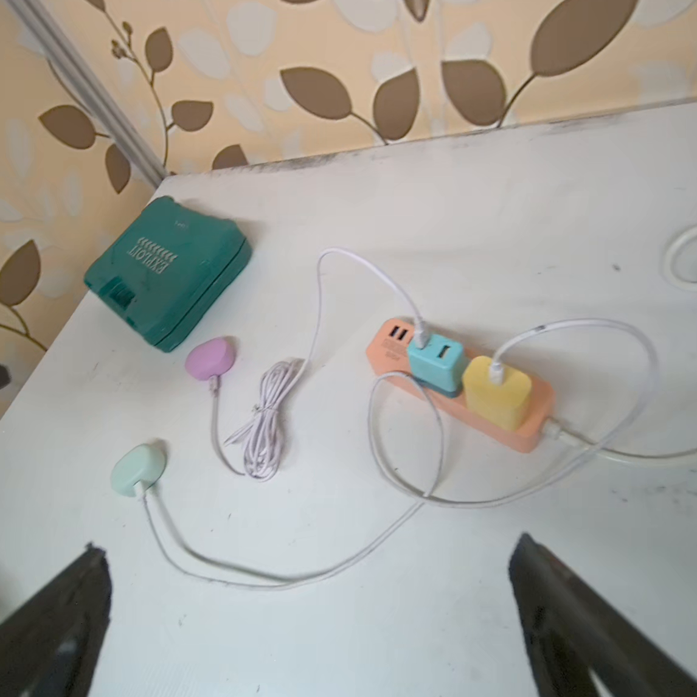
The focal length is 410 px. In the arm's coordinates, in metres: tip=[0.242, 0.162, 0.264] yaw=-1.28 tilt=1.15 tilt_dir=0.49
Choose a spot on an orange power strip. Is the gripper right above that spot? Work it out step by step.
Orange power strip: at (526, 435)
Where the gripper would land: (456, 639)
Gap right in the picture ≈ 0.077 m
Gap up in the picture ≈ 0.116 m
Picture right, in the arm's axes = (cos(yaw), sin(yaw)) = (cos(-1.28), sin(-1.28)) = (0.287, -0.958)
Picture up, in the arm's axes = (-sin(yaw), cos(yaw)) = (0.958, 0.287)
Move = gap right × picture right + gap up × picture up = 0.077 × (0.287, -0.958) + 0.116 × (0.958, 0.287) = (0.133, -0.040) m
Target = tip + move = (0.242, 0.162) + (0.133, -0.040) = (0.375, 0.122) m
Distance to move = √(0.133² + (-0.040)²) = 0.139 m
Lined up (within 0.02 m)? 0.139 ≥ 0.02, so no
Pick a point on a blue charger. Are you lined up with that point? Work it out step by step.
Blue charger: at (436, 360)
Where the gripper would land: (456, 639)
Gap right in the picture ≈ 0.028 m (measured parallel to the ground, though from here the point appears left of the landing spot)
Gap up in the picture ≈ 0.166 m
Picture right, in the arm's axes = (cos(yaw), sin(yaw)) = (cos(-1.28), sin(-1.28)) = (0.287, -0.958)
Picture up, in the arm's axes = (-sin(yaw), cos(yaw)) = (0.958, 0.287)
Move = gap right × picture right + gap up × picture up = 0.028 × (0.287, -0.958) + 0.166 × (0.958, 0.287) = (0.167, 0.021) m
Target = tip + move = (0.242, 0.162) + (0.167, 0.021) = (0.409, 0.183) m
Distance to move = √(0.167² + 0.021²) = 0.168 m
Lined up (within 0.02 m)? 0.168 ≥ 0.02, so no
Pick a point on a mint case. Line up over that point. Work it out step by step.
Mint case: at (139, 467)
Where the gripper would land: (456, 639)
Gap right in the picture ≈ -0.317 m
Gap up in the picture ≈ 0.154 m
Picture right, in the arm's axes = (cos(yaw), sin(yaw)) = (cos(-1.28), sin(-1.28)) = (0.287, -0.958)
Picture up, in the arm's axes = (-sin(yaw), cos(yaw)) = (0.958, 0.287)
Move = gap right × picture right + gap up × picture up = -0.317 × (0.287, -0.958) + 0.154 × (0.958, 0.287) = (0.057, 0.348) m
Target = tip + move = (0.242, 0.162) + (0.057, 0.348) = (0.299, 0.510) m
Distance to move = √(0.057² + 0.348²) = 0.353 m
Already lined up (within 0.02 m)? 0.353 ≥ 0.02, so no
